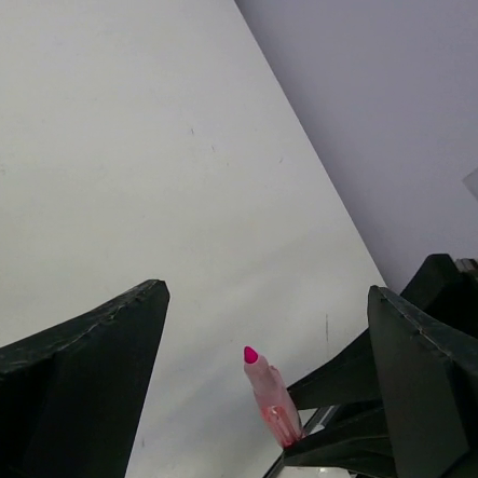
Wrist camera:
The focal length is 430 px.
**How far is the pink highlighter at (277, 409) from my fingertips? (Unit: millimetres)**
81

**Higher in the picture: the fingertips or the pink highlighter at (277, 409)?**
the fingertips

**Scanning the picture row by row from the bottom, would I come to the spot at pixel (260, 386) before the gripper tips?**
yes

